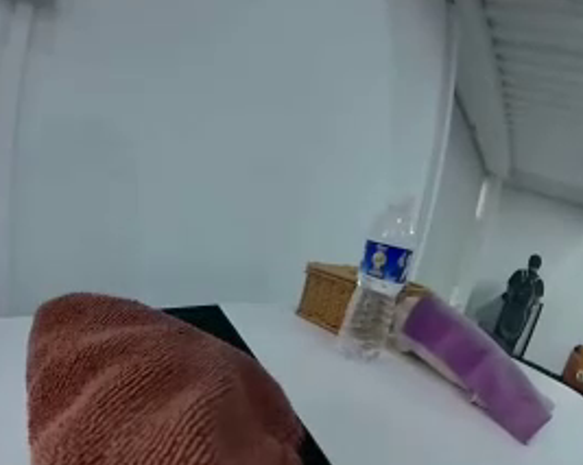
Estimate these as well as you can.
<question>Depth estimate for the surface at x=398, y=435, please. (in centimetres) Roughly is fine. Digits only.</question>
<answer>29</answer>
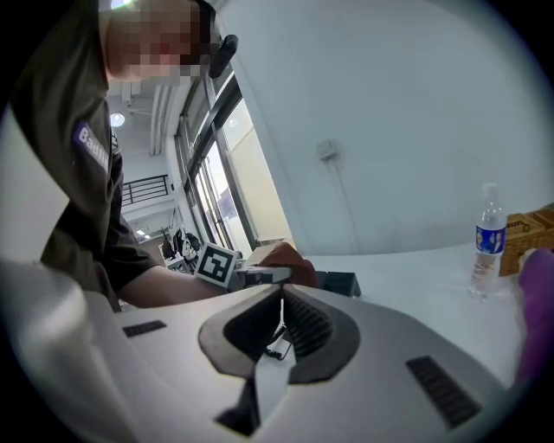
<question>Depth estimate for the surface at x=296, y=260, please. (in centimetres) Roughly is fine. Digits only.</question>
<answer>28</answer>
